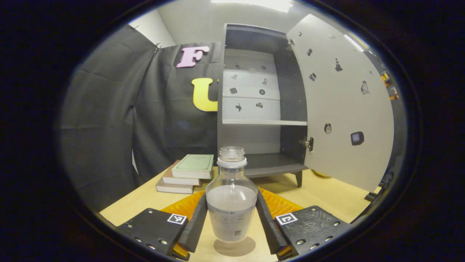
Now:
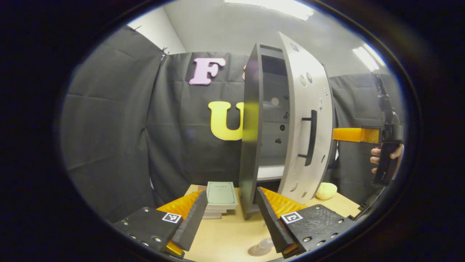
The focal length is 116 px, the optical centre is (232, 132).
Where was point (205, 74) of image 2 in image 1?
[190, 58]
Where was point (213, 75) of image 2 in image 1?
[197, 59]
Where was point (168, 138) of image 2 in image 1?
[153, 113]
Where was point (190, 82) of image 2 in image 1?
[177, 66]
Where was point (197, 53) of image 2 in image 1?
[185, 44]
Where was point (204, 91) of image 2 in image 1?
[189, 71]
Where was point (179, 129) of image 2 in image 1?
[164, 105]
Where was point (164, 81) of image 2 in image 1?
[155, 67]
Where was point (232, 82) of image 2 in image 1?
[214, 63]
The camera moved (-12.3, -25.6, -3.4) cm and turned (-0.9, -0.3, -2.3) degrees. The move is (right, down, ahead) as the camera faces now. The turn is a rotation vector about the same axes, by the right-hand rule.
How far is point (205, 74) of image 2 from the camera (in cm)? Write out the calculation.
In image 1: (190, 58)
Lens distortion: too large to triangulate
Depth by eye ≈ 86.3 cm
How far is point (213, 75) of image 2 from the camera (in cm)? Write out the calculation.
In image 1: (197, 59)
Lens distortion: too large to triangulate
Depth by eye ≈ 87.1 cm
